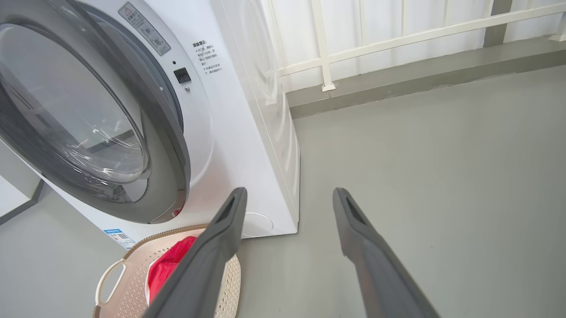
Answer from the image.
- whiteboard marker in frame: no
